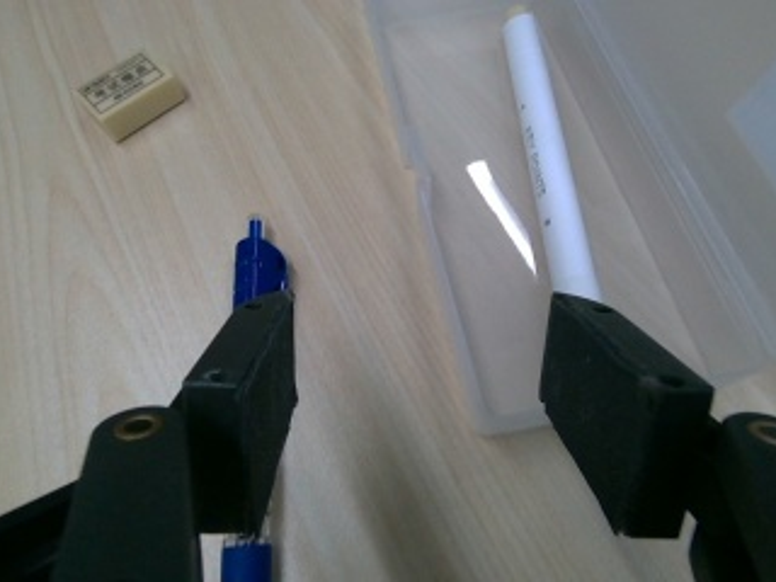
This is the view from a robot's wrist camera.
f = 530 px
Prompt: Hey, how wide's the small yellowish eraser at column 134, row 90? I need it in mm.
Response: My estimate is 32 mm.

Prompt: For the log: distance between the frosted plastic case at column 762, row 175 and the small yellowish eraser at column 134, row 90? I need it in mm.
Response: They're about 198 mm apart.

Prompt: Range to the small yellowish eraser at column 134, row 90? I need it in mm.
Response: 191 mm, roughly.

